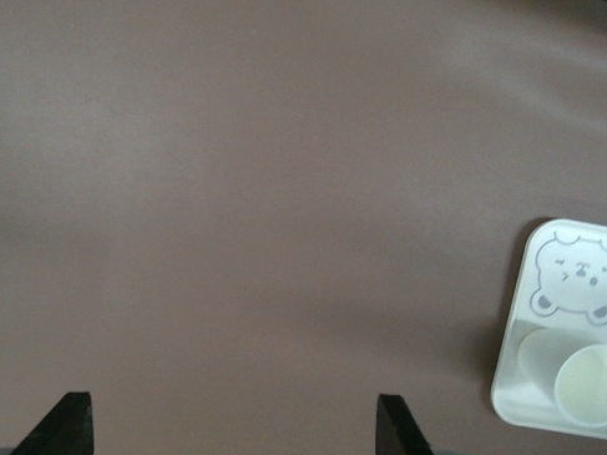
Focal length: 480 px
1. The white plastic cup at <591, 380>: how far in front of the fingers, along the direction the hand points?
About 26 cm.
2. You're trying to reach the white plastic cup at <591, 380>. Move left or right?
I'm going with right.
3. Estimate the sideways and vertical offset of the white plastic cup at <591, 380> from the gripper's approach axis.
Move 31 cm right and 9 cm down.
